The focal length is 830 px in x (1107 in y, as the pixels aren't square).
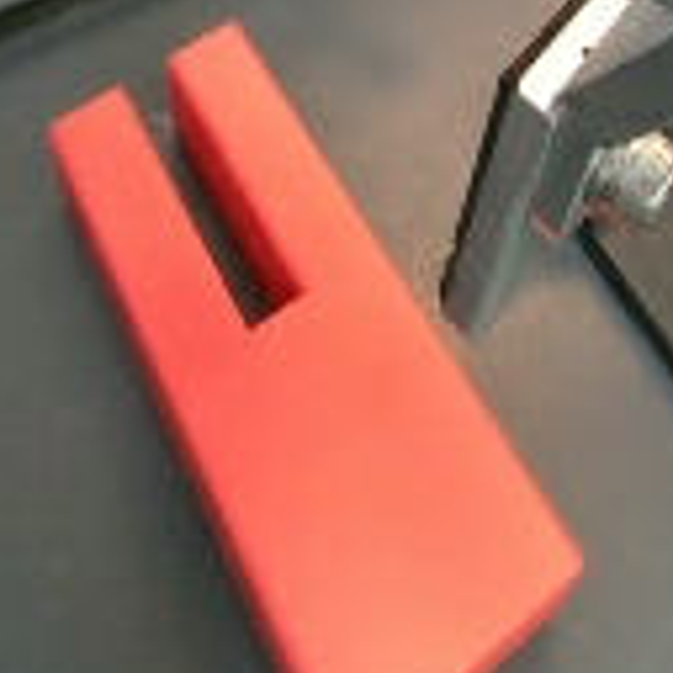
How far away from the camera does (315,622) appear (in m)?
0.18

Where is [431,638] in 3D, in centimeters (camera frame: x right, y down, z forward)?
(1.9, 4.6, 17.9)

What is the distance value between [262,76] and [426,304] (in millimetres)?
68

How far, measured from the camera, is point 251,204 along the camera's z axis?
0.22 m

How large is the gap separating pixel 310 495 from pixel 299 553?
11 millimetres

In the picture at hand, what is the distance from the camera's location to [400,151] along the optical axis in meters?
0.26

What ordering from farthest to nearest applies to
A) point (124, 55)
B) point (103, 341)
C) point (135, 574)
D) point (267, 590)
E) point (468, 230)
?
point (124, 55) > point (103, 341) > point (135, 574) > point (267, 590) > point (468, 230)

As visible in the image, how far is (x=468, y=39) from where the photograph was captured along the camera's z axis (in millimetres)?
285

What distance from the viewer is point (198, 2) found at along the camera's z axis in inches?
11.22

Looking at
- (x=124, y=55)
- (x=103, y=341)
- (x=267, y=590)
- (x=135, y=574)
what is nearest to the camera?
(x=267, y=590)

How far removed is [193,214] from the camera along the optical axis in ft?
0.81

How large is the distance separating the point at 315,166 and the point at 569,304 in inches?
3.07

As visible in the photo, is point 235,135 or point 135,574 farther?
point 235,135

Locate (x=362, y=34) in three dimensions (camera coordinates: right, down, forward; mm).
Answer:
(9, -78, 283)

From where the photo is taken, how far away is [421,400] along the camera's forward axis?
20.1 centimetres

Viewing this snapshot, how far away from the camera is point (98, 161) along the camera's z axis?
8.78 inches

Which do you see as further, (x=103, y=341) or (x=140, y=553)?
(x=103, y=341)

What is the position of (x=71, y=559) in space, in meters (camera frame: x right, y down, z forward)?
(-0.066, 0.042, 0.204)

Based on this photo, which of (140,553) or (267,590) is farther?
(140,553)

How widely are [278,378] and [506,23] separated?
14.4 cm

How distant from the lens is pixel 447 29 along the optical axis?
0.29m

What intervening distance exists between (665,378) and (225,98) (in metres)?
0.13

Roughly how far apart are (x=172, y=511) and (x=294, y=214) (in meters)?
0.07
